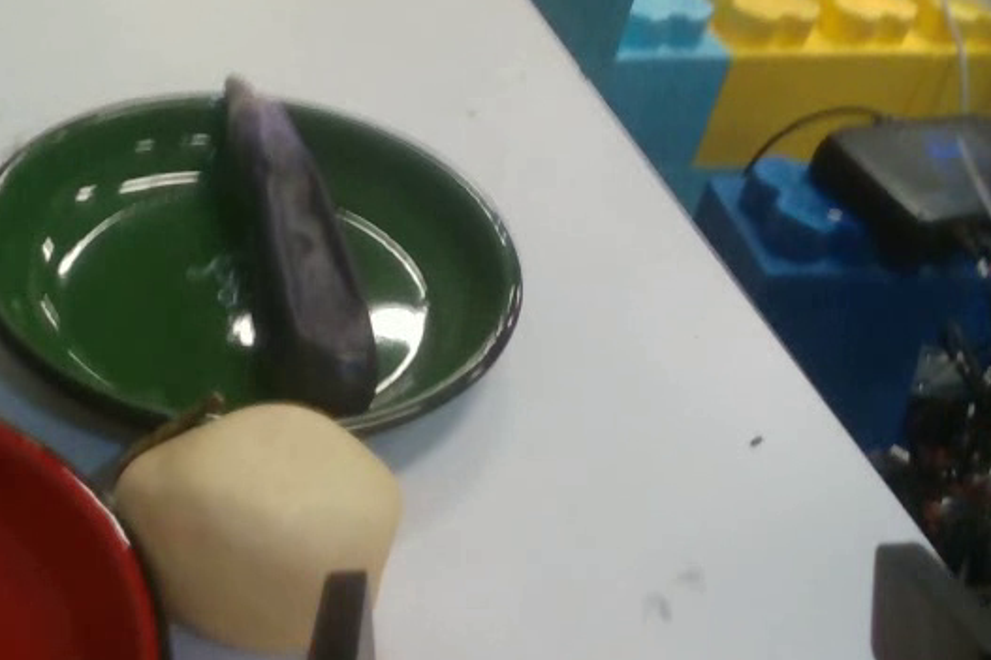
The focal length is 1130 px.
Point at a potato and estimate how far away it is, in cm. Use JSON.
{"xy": [266, 501], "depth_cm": 33.2}
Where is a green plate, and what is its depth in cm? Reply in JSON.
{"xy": [111, 277], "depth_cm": 48.2}
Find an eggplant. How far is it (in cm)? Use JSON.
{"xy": [316, 341], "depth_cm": 42.0}
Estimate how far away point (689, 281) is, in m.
0.56
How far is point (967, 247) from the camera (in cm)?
101.5
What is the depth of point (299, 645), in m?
0.35
